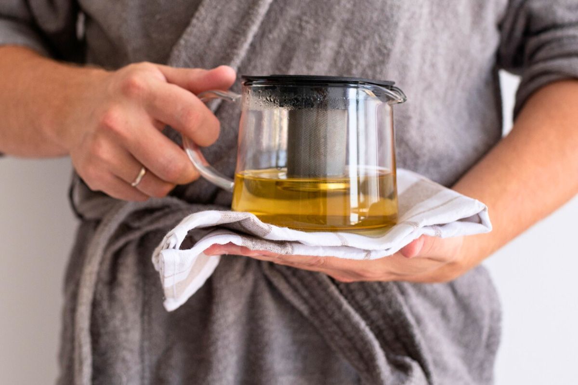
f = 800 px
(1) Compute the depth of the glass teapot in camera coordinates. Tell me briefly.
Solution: Depth: 57.5 centimeters.
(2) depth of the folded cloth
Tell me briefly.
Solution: Approximately 53.3 centimeters.
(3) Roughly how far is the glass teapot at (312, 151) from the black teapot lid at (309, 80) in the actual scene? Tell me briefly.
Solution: That's roughly 5.3 centimeters.
